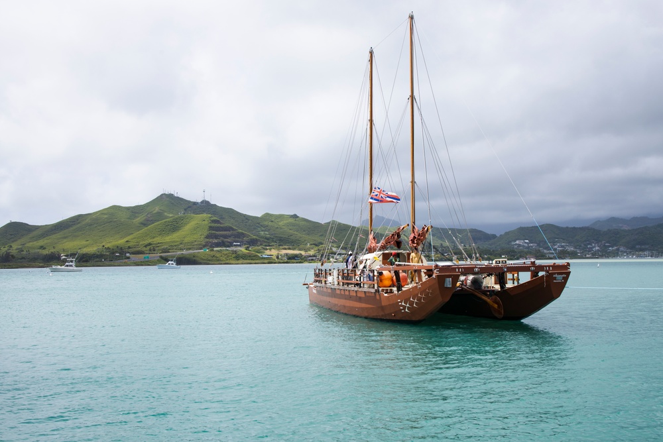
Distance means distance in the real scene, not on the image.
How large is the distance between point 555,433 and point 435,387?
4465 mm

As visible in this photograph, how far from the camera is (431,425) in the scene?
11992mm

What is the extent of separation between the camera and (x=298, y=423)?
12.5 meters

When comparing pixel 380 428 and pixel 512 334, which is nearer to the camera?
pixel 380 428

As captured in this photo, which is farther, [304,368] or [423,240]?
[423,240]

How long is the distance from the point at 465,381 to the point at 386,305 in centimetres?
1122

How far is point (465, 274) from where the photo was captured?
24141 mm

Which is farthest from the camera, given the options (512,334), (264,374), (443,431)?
(512,334)

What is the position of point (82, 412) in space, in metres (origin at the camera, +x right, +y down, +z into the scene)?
(-7.33, 5.64, 14.03)

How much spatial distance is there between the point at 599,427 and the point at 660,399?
345cm

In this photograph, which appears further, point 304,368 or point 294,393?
point 304,368

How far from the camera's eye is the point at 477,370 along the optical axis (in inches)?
688

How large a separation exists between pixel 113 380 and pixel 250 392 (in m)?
5.93

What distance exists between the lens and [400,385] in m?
15.7

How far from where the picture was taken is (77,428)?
1265 cm

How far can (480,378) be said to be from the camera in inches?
644

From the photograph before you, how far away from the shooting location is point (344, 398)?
14.5 m

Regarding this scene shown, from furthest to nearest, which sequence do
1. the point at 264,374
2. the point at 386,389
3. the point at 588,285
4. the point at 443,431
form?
1. the point at 588,285
2. the point at 264,374
3. the point at 386,389
4. the point at 443,431

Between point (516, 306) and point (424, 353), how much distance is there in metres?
10.2

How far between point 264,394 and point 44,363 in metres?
12.6

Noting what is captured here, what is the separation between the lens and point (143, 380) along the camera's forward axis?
17.6m

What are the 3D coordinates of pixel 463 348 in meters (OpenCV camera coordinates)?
(5.97, 5.78, 21.52)

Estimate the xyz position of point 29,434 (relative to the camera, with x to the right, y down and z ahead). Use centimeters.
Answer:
(-778, 550, 1227)
